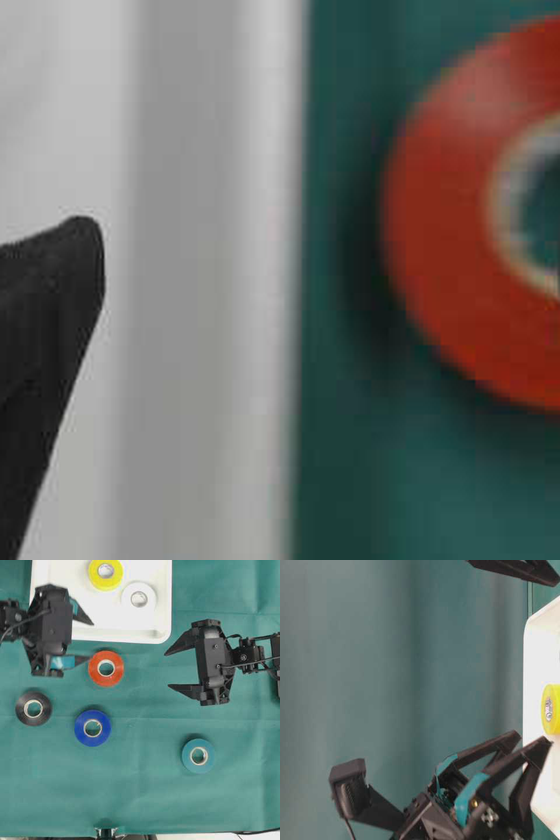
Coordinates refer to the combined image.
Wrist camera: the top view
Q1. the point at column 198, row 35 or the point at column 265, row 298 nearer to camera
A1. Going with the point at column 265, row 298.

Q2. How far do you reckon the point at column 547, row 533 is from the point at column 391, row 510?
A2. ~2.8 cm

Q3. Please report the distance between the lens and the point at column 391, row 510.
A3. About 25.5 cm.

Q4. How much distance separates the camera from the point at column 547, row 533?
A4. About 24.9 cm from the camera.

